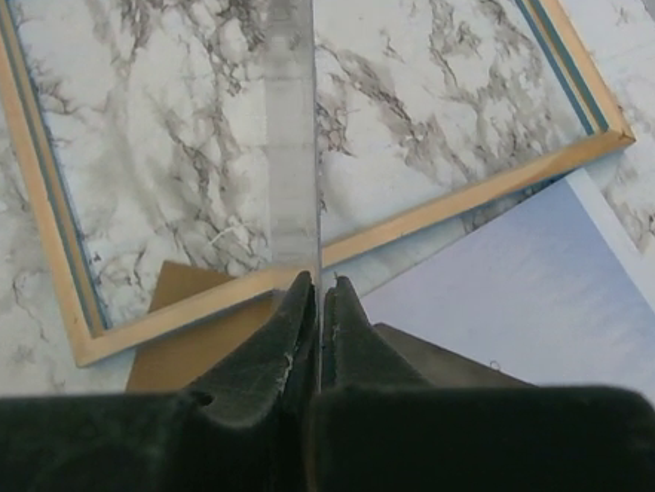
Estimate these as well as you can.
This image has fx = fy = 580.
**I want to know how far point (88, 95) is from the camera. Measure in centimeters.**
46.9 cm.

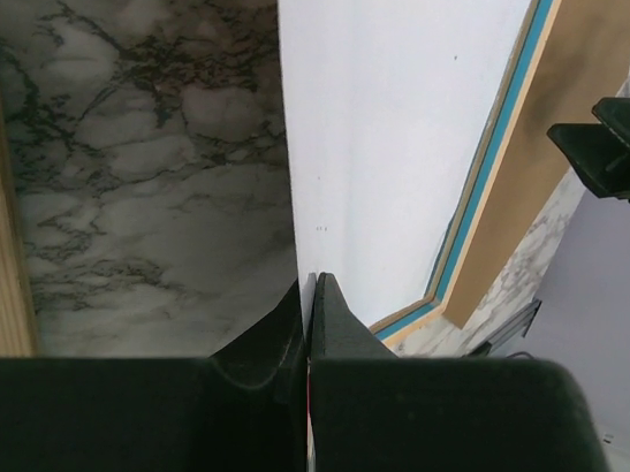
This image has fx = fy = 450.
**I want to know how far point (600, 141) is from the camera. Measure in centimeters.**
37.7 cm.

